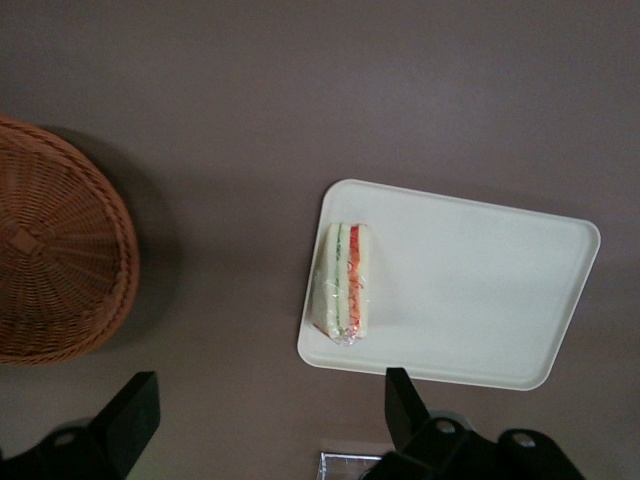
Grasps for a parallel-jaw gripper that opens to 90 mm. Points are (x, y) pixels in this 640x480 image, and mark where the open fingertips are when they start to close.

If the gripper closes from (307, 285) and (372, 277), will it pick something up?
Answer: Yes

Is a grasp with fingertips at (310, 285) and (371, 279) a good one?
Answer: Yes

